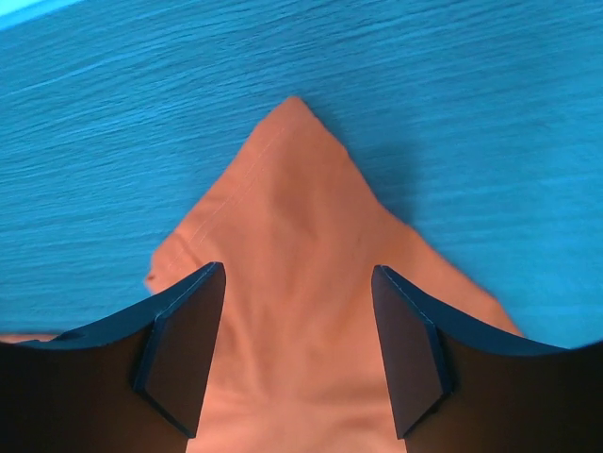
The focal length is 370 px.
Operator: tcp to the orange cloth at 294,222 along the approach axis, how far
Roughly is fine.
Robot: Around 5 centimeters to go.
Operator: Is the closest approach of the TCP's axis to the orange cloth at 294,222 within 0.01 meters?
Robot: nope
